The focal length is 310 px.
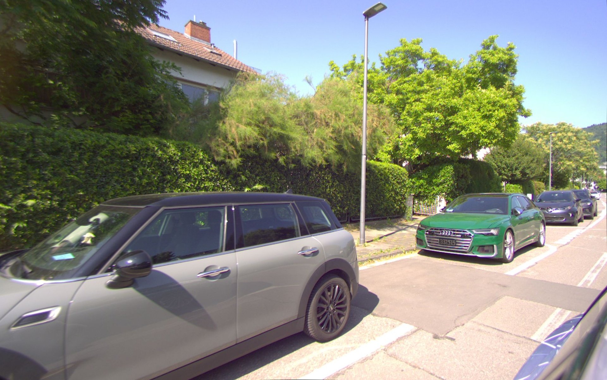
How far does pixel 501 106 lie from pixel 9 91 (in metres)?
16.8

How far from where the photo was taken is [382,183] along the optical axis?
1187cm

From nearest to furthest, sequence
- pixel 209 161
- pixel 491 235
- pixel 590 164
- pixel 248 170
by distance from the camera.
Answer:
pixel 491 235, pixel 209 161, pixel 248 170, pixel 590 164

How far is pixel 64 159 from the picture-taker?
5538mm

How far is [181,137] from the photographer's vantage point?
794 cm

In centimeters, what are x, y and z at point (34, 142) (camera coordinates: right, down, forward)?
(-451, -73, 535)

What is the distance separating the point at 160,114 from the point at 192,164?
137 inches

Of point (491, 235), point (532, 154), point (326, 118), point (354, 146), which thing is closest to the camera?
point (491, 235)

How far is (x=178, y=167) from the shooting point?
22.3 feet

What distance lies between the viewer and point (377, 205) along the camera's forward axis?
1184cm

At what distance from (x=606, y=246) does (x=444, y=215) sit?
4.72 meters

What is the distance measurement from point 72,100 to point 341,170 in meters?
8.26

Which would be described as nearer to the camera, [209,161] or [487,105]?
[209,161]

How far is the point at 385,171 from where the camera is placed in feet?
39.4

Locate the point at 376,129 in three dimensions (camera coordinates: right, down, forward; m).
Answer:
(2.13, -1.51, 8.65)

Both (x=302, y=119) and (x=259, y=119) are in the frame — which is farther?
(x=302, y=119)

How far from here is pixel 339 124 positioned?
8479mm

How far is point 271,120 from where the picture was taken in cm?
764

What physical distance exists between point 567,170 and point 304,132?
153 feet

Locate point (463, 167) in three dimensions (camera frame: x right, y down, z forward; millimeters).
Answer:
(8524, -931, 16259)

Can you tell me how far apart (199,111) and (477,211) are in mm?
7645

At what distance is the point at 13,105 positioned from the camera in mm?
8399
